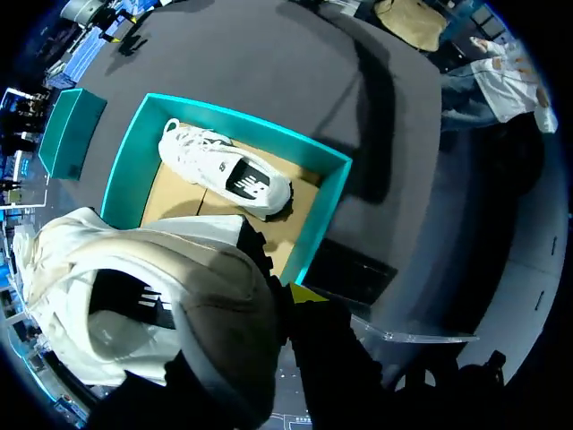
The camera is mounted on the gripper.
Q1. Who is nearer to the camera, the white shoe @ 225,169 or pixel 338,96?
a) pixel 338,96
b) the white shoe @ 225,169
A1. b

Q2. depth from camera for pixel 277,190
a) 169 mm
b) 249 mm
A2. b

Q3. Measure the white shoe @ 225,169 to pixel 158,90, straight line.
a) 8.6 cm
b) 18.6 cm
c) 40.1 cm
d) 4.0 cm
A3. c

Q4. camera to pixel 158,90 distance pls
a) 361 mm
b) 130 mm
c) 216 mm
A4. a

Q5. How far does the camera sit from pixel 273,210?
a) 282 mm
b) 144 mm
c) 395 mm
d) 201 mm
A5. a

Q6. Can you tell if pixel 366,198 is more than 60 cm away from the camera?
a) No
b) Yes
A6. a

